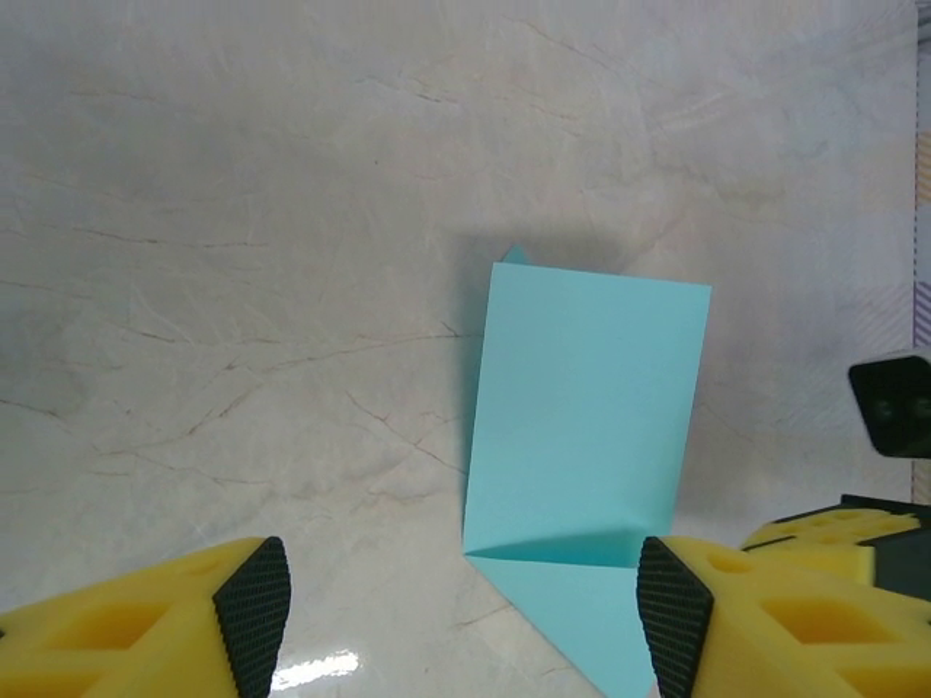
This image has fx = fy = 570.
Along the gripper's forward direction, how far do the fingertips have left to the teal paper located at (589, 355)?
Approximately 11.1 cm

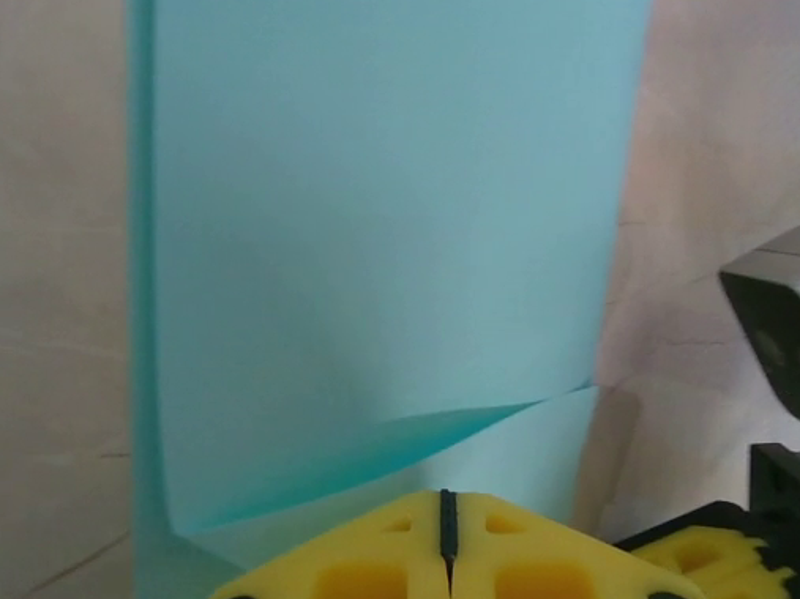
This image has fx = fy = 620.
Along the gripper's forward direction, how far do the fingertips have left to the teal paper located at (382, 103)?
Approximately 2.2 cm

